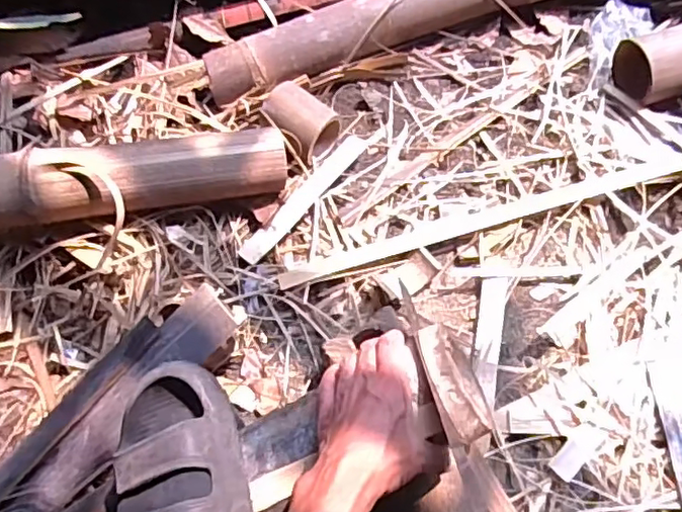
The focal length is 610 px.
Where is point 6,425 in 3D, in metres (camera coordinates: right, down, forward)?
(-0.343, 0.174, 0.634)

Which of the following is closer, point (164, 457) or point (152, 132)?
point (164, 457)

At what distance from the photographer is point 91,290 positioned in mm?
643

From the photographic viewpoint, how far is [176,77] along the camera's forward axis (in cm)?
82.3

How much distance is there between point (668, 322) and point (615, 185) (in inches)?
6.36

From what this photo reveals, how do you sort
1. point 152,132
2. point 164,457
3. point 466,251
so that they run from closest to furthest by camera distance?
point 164,457 → point 466,251 → point 152,132

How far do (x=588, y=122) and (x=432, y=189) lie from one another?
0.208 m

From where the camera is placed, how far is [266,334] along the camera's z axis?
0.651 meters

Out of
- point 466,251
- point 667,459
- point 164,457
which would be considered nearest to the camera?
point 164,457

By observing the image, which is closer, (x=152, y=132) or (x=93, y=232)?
(x=93, y=232)

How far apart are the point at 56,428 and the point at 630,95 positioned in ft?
2.384

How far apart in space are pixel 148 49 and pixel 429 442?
64.8 centimetres

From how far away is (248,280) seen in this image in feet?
2.209

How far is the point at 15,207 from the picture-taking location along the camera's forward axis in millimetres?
619

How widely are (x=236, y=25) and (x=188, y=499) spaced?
0.626 metres

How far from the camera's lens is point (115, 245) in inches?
26.16

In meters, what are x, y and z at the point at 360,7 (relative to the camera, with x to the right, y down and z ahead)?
(0.025, -0.310, 0.750)

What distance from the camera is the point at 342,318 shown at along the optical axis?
0.659 meters

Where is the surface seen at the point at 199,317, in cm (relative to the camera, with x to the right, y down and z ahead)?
(-13.2, 5.7, 57.3)

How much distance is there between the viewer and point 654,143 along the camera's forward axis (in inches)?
28.17

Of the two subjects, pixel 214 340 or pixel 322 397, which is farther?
pixel 214 340

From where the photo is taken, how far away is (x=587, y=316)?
2.011 feet

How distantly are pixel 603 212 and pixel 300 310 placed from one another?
0.358 m
